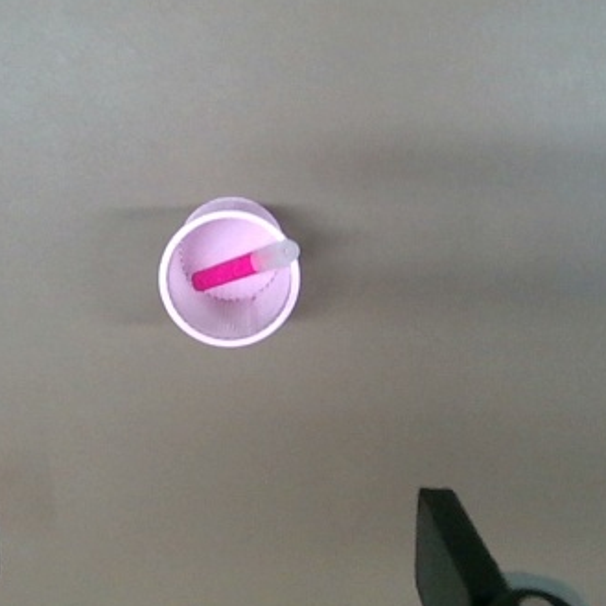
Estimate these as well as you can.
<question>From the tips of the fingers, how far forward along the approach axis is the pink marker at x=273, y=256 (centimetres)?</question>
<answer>28.7 cm.</answer>
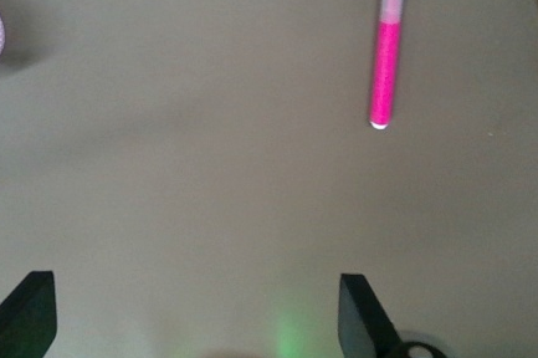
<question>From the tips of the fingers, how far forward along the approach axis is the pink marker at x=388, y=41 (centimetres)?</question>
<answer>22.8 cm.</answer>
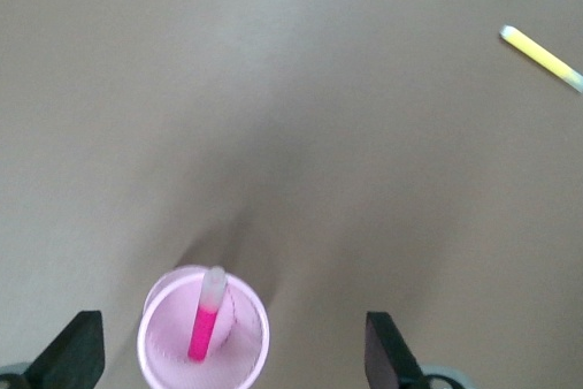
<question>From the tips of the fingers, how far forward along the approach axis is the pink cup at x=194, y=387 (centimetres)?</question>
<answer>14.8 cm.</answer>
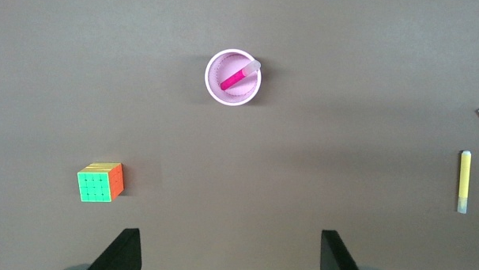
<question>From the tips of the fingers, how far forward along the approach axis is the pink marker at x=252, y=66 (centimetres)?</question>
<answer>32.0 cm.</answer>
